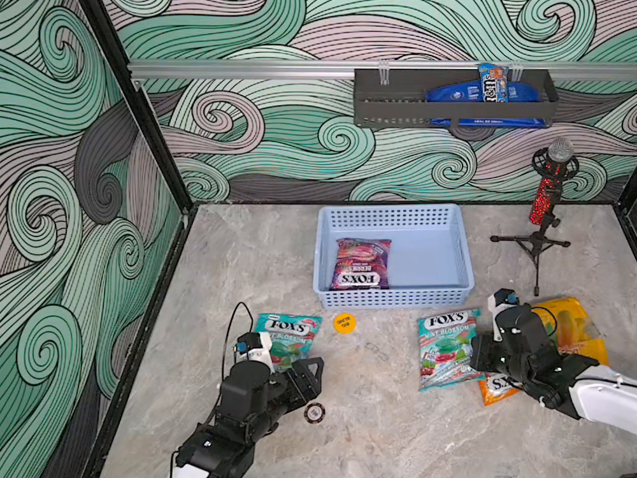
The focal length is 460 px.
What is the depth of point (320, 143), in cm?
114.6
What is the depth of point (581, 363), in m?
0.644
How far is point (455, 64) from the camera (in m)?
0.974
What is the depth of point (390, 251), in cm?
113.1
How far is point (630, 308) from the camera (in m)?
1.031
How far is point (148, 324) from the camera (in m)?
1.064
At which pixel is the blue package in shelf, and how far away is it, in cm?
(464, 91), 94.9 cm
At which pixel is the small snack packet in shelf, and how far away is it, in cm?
(494, 78), 92.4 cm
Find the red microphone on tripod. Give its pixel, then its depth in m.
(553, 165), 0.977 m
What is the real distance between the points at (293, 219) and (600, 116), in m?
0.790
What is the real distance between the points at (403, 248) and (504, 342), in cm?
46.3
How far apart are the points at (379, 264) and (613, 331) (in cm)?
53.0
